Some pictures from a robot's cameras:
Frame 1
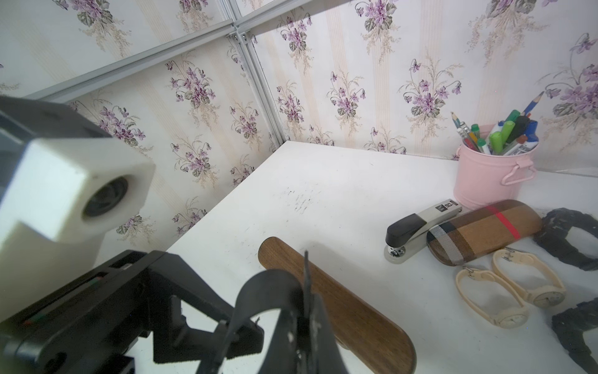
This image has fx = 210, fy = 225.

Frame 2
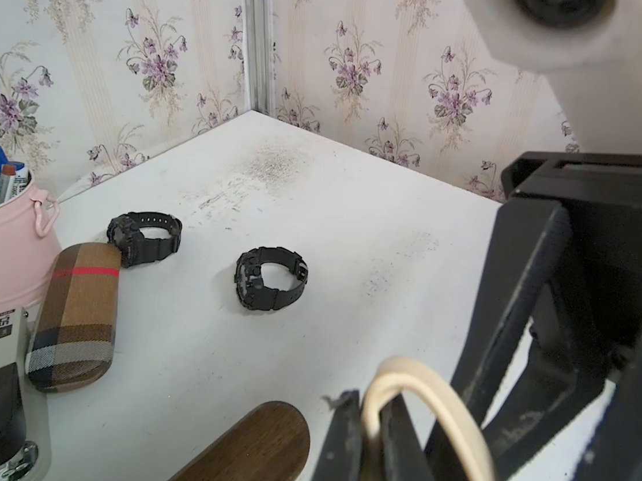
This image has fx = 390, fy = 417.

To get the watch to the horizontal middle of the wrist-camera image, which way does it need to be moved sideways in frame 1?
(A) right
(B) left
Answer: B
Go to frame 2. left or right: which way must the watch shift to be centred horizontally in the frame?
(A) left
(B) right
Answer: B
